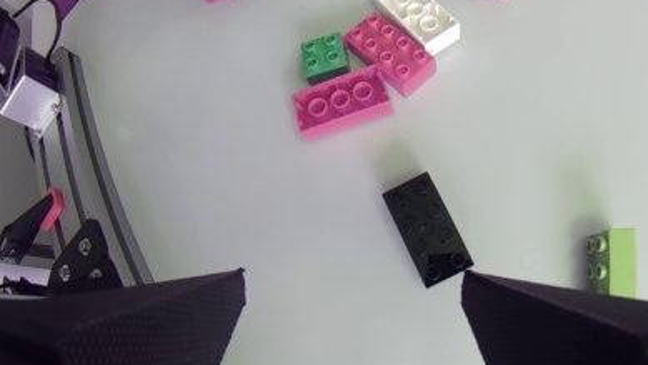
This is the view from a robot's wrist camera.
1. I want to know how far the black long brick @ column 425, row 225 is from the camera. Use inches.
It's 8.6 inches away.
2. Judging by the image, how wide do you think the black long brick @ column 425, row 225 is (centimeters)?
Probably around 3.0 centimeters.
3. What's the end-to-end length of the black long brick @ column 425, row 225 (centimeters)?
Around 6.4 centimeters long.
